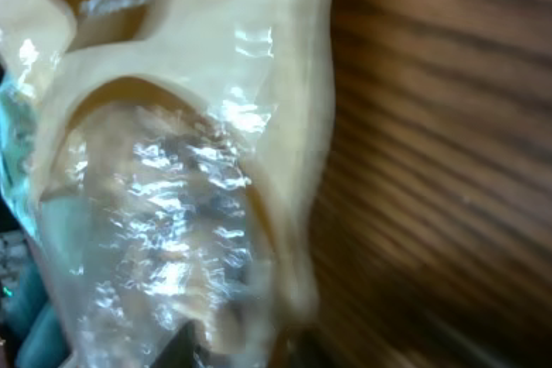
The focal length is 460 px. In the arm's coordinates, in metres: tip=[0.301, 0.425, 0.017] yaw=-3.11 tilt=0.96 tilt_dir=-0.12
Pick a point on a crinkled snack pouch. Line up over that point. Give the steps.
Crinkled snack pouch: at (177, 179)
Spot straight below the gripper: (240, 344)
Offset right in the image ≈ -0.019 m
Offset up in the image ≈ 0.032 m
Image right, in the arm's axes = (cos(yaw), sin(yaw)) = (cos(-3.11), sin(-3.11)) = (-1.000, -0.032)
Image up, in the arm's axes = (-sin(yaw), cos(yaw)) = (0.032, -1.000)
Move = offset right × image right + offset up × image up = -0.019 × (-1.000, -0.032) + 0.032 × (0.032, -1.000) = (0.020, -0.031) m
Goal = tip + move = (0.301, 0.425) + (0.020, -0.031) = (0.321, 0.394) m
Length of the move = √(0.020² + (-0.031)²) = 0.037 m
Lined up before moving (within 0.02 m)? 0.037 ≥ 0.02, so no
